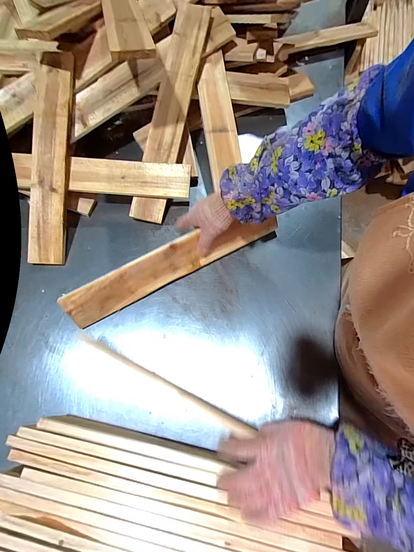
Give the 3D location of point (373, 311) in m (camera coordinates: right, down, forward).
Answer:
(0.143, 0.030, 0.224)

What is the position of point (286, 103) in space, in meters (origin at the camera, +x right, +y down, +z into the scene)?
(0.216, -0.470, 0.709)

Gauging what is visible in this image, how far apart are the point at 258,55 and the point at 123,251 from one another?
2.072 feet

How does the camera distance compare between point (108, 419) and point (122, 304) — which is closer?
point (108, 419)

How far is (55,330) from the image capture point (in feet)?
1.769

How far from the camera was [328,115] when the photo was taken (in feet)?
1.041

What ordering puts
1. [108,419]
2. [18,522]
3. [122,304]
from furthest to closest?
[122,304] > [108,419] > [18,522]

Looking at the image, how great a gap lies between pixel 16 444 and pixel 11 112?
2.243ft

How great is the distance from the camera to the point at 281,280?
0.568 metres

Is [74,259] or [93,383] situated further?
[74,259]

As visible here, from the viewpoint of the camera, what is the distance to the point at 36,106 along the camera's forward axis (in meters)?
0.585

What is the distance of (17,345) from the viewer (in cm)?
52.9

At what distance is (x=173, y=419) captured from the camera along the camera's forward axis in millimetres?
478

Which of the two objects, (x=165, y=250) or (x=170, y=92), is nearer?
(x=165, y=250)

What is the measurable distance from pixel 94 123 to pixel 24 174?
202mm

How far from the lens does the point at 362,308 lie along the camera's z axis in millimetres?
240

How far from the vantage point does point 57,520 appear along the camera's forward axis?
14.33 inches

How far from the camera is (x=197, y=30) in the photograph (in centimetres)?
62.2

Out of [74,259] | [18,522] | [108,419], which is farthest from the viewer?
[74,259]

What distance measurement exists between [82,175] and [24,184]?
5.39 inches

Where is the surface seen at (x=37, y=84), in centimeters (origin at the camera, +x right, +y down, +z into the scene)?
(-38.2, -43.2, 58.7)

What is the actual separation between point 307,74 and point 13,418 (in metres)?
1.111

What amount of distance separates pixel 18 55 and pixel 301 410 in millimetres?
988
